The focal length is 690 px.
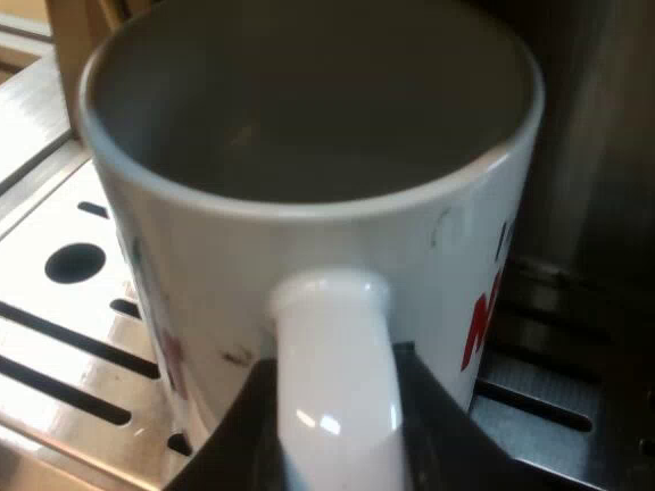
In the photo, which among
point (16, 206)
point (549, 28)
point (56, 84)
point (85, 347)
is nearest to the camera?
point (549, 28)

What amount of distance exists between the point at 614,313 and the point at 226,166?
0.412 feet

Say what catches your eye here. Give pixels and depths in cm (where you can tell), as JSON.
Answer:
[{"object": "drip tray", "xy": [31, 339], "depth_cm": 20.7}, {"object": "mug", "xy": [315, 191]}]

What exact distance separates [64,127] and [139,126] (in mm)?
169

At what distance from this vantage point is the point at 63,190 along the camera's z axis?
258 mm

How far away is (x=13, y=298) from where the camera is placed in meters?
0.218

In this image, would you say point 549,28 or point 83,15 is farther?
point 83,15

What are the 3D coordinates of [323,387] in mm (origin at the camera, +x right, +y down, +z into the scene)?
(-1, 19, 91)

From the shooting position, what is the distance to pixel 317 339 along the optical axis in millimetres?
97

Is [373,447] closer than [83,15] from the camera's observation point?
Yes

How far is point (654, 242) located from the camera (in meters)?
0.196

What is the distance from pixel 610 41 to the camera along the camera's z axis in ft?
0.539

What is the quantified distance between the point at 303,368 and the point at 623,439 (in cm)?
12.5

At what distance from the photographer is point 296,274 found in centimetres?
10.6

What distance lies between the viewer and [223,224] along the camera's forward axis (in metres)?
0.102

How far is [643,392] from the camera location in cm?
19.3

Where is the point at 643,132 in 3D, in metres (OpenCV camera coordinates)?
(0.079, -0.028, 0.175)

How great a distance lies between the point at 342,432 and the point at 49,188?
0.691 ft
